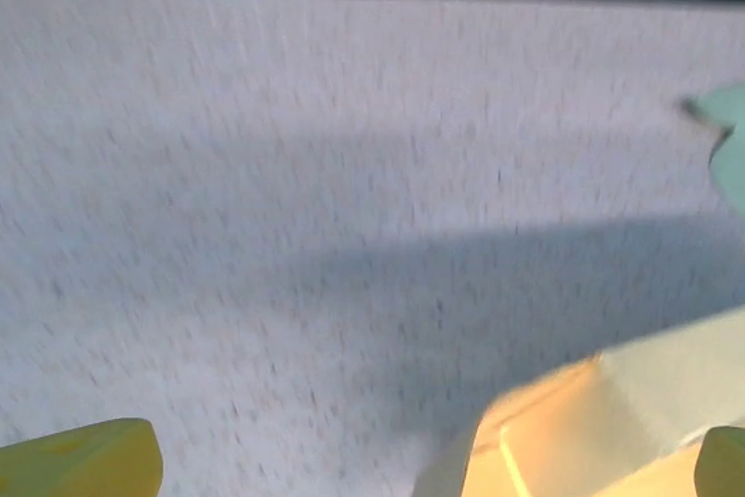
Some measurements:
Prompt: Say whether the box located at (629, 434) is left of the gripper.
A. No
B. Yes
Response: A. No

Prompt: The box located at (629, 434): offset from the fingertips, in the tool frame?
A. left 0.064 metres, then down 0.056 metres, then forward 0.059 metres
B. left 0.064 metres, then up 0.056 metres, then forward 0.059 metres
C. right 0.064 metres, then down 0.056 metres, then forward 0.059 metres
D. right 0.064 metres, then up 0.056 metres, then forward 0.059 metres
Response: C. right 0.064 metres, then down 0.056 metres, then forward 0.059 metres

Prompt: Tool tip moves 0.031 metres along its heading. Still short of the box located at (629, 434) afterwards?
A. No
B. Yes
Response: B. Yes

